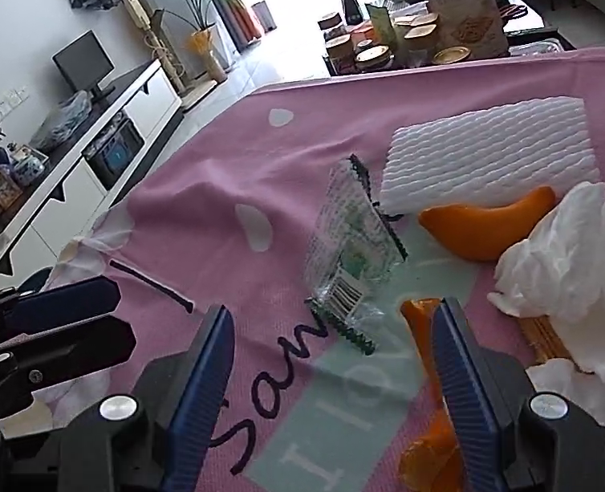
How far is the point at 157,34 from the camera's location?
3.026 metres

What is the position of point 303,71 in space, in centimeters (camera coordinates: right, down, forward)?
(0.1, -101.8, 276.3)

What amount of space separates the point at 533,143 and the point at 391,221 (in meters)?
0.087

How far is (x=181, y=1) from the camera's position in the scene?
3058mm

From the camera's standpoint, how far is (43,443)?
7.6 centimetres

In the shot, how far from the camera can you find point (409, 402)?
18.2 cm

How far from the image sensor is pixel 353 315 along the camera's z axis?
0.226 meters

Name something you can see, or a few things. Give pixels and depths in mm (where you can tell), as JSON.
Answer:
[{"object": "orange peel", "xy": [428, 449], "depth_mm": 152}, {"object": "white foam sheet", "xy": [492, 152], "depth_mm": 241}, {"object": "green-and-clear plastic wrapper", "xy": [351, 253]}]

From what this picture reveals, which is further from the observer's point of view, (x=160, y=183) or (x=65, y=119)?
(x=65, y=119)

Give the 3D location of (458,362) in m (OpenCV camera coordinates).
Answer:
(0.032, 0.025, 0.097)

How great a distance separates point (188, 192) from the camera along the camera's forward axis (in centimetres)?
35.2

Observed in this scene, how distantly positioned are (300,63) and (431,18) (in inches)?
79.88

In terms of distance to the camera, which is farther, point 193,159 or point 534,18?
point 534,18

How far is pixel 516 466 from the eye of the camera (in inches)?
2.70

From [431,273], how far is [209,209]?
0.168 meters

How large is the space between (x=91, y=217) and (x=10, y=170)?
43.9 centimetres

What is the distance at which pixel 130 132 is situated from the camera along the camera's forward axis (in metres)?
2.424

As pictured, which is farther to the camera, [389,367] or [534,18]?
[534,18]
